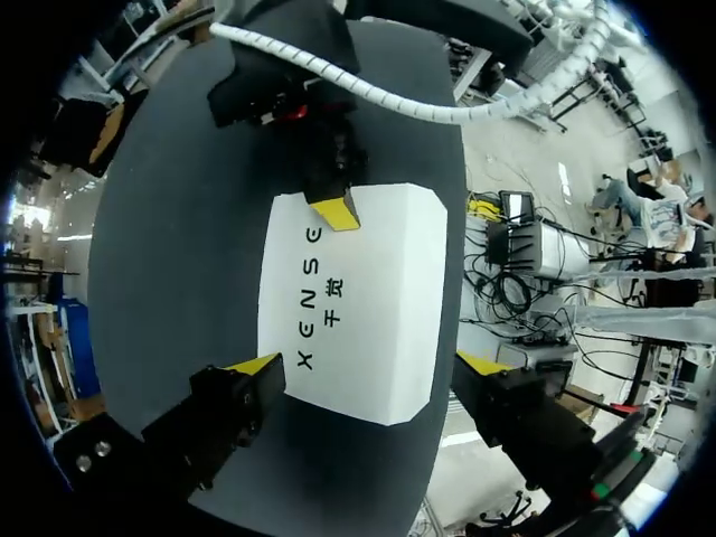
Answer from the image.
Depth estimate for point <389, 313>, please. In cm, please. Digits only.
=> 16.7
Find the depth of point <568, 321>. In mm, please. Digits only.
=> 710
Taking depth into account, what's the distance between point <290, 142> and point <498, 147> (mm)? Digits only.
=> 1398
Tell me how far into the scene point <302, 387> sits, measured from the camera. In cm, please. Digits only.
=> 18.7
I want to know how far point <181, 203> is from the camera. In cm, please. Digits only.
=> 24.4
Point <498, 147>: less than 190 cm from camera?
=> yep
